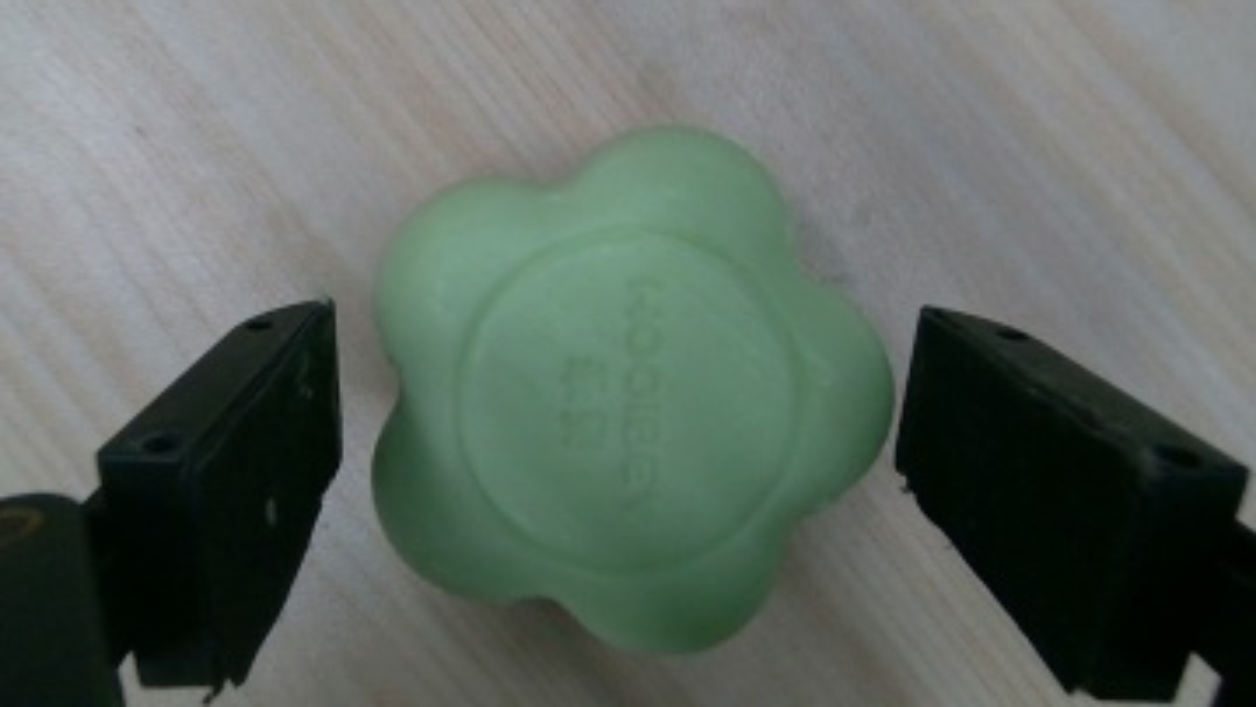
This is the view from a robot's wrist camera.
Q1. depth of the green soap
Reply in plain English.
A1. Measured from the camera, the green soap is 3.4 inches away.

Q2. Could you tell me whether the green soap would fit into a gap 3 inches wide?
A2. Yes

